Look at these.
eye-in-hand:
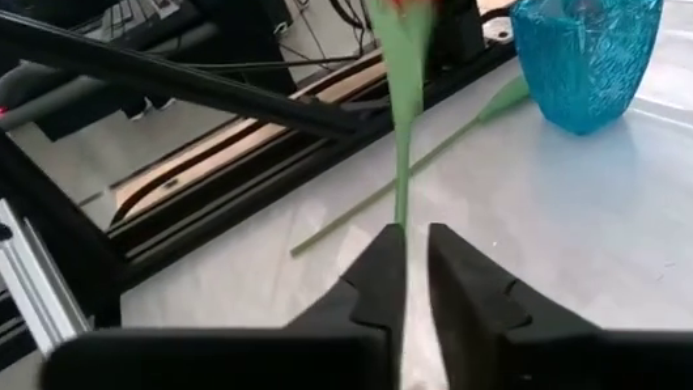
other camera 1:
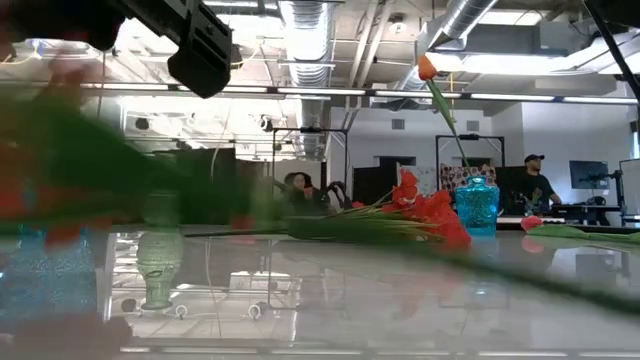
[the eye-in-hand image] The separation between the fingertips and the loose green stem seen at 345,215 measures 205 mm.
